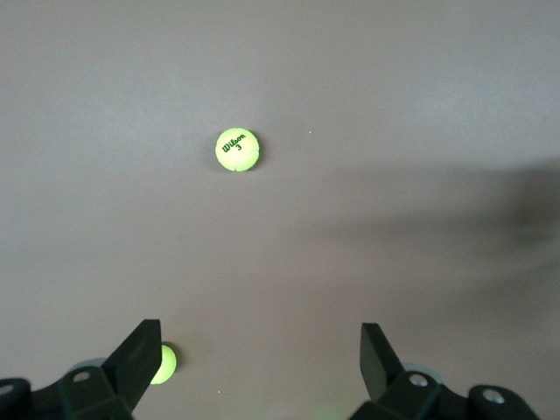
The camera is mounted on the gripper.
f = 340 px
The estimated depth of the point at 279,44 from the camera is 54 cm.
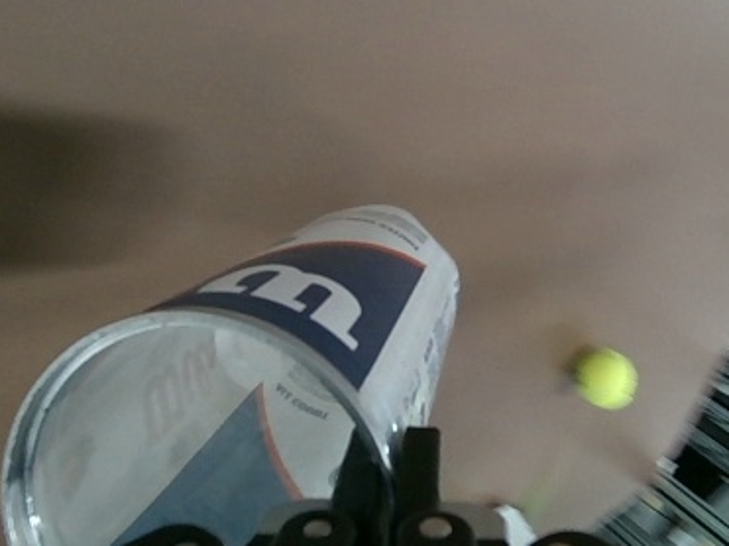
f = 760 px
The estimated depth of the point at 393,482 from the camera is 14 cm.
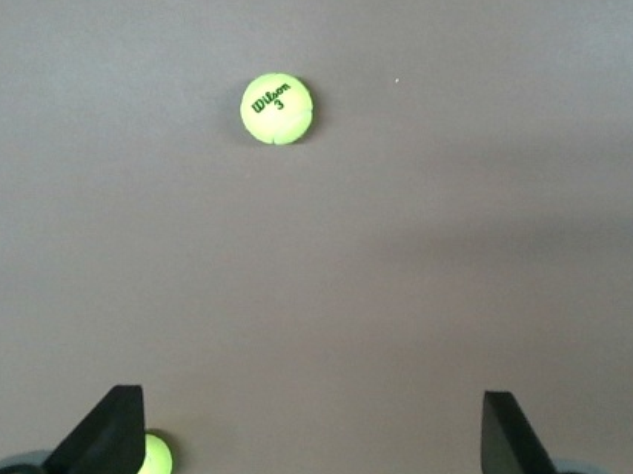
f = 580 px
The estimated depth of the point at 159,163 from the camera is 61 cm.
